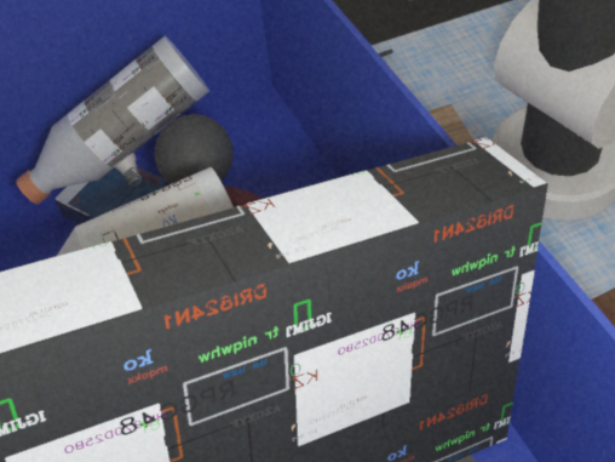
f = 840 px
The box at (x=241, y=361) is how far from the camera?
39.7 centimetres.

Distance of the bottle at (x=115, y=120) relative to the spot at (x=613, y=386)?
47.6 centimetres.

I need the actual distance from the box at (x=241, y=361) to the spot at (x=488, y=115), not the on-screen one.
56.2 centimetres.

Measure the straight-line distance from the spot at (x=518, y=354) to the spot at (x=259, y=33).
49.8 centimetres.

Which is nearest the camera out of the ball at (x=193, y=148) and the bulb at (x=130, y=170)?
The ball.

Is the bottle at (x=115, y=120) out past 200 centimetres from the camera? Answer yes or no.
No.

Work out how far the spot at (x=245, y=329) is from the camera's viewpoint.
38.7 centimetres.

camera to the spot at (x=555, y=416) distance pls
58.3 centimetres.

